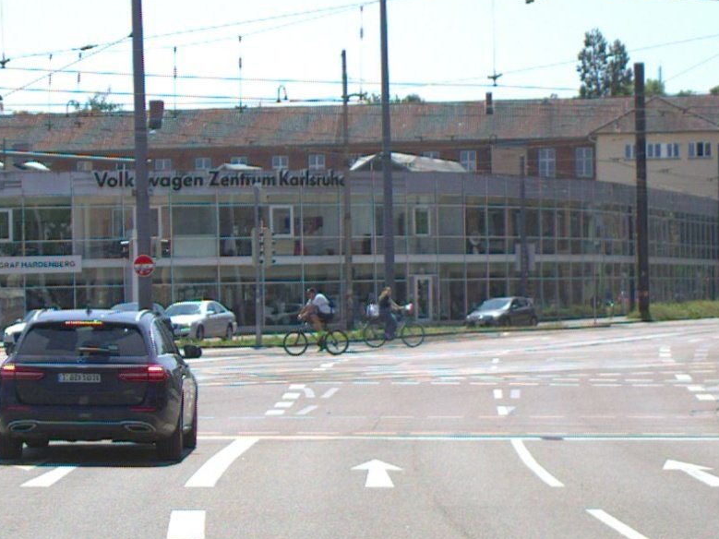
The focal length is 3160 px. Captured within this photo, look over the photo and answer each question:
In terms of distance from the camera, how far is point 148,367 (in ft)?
99.0

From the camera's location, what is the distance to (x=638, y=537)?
69.8 feet

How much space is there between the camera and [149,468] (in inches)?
1143

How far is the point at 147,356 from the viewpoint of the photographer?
3017cm

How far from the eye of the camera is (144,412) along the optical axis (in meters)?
30.2

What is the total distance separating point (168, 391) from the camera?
3023 cm

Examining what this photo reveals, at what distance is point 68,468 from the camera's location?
28786 mm
